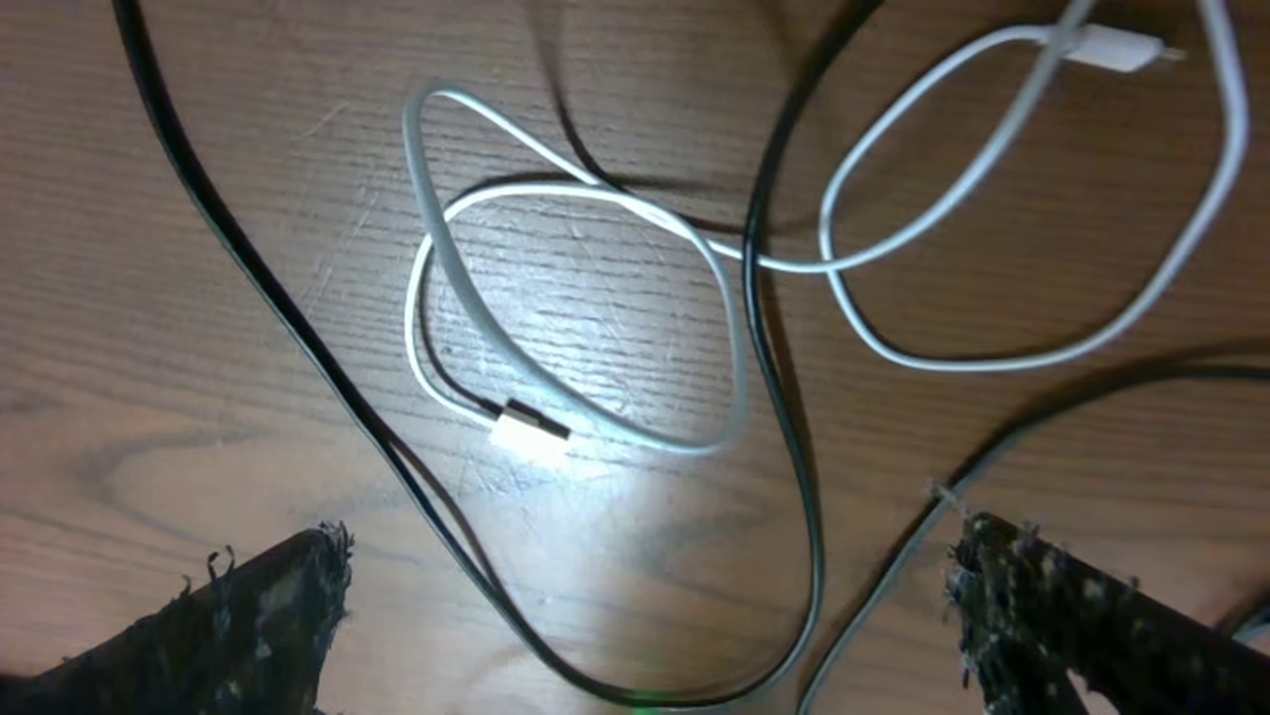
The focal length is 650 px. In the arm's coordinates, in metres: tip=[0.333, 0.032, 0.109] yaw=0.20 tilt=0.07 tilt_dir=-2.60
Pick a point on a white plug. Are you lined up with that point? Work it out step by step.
White plug: at (1108, 48)
Spot straight below the gripper: (656, 297)
Offset right in the picture ≈ 0.112 m
Offset up in the picture ≈ 0.072 m
Picture right, in the arm's axes = (cos(yaw), sin(yaw)) = (cos(0.20), sin(0.20)) = (0.980, 0.199)
Picture up, in the arm's axes = (-sin(yaw), cos(yaw)) = (-0.199, 0.980)
Move = offset right × picture right + offset up × picture up = 0.112 × (0.980, 0.199) + 0.072 × (-0.199, 0.980) = (0.095, 0.093) m
Goal = tip + move = (0.333, 0.032) + (0.095, 0.093) = (0.428, 0.125) m
Distance to move = √(0.095² + 0.093²) = 0.133 m
Lined up (within 0.02 m)? 0.133 ≥ 0.02, so no
